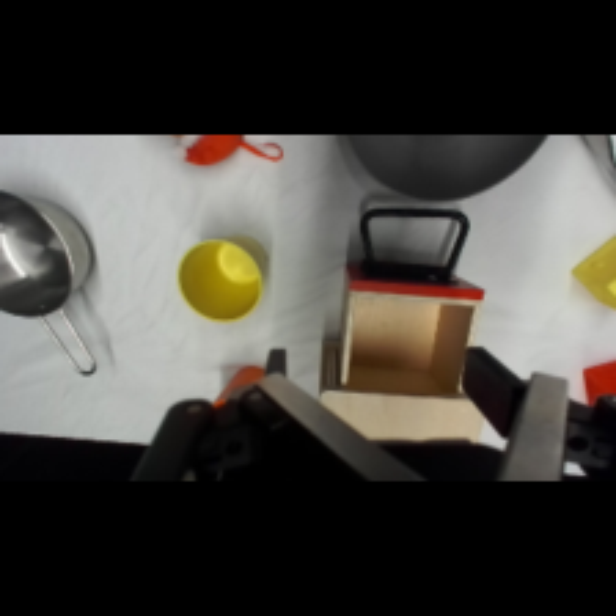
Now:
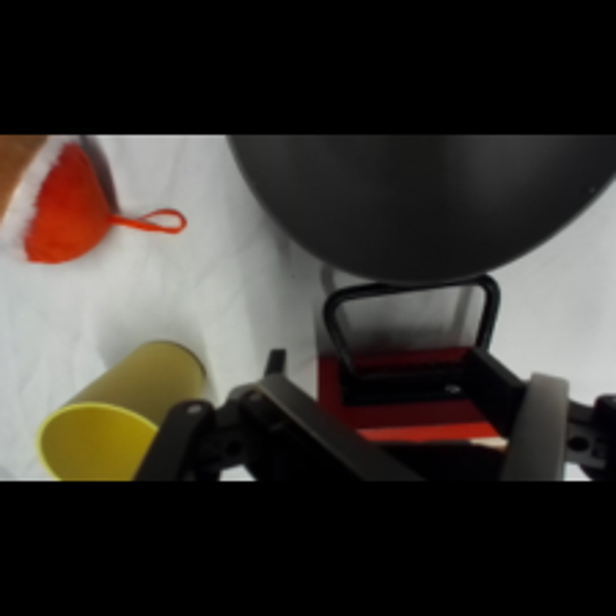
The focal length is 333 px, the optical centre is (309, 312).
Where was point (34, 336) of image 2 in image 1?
[158, 218]
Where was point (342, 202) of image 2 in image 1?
[385, 154]
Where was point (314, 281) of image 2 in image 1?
[354, 209]
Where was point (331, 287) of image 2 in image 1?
[365, 210]
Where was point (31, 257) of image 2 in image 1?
[187, 157]
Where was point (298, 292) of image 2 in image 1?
[343, 215]
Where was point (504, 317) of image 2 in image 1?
[472, 255]
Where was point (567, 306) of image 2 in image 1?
[513, 253]
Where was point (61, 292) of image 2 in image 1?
[188, 189]
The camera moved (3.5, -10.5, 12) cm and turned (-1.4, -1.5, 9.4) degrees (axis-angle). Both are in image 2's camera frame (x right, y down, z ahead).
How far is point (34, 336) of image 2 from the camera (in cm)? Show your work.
Same point in image 1: (158, 218)
Lens distortion: small
With the camera's turn undone = (158, 218) rotated by (1.4, 1.5, -9.4) degrees = (154, 236)
Parallax in x = 154 − 34 = 120 px
Pixels from centre = 154 − 309 = -155 px
Depth = (focal length × move right − pixels from centre × move ahead) / parallax = (333 × 3.5 − (-155) × 12) / 120 = (1165.5 − (-1860)) / 120 = 3025.5 / 120 = 25.2 cm
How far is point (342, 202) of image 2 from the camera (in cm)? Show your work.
Same point in image 1: (385, 154)
Lens distortion: small
With the camera's turn undone = (385, 154) rotated by (1.4, 1.5, -9.4) degrees = (367, 132)
Parallax in y = 132 − 202 = -70 px
Pixels from centre = 132 − 312 = -180 px
Depth = (focal length × move down − pixels from centre × move ahead) / parallax = (333 × (-10.5) − (-180) × 12) / (-70) = (-3496.5 − (-2160)) / (-70) = -1336.5 / (-70) = 19.1 cm
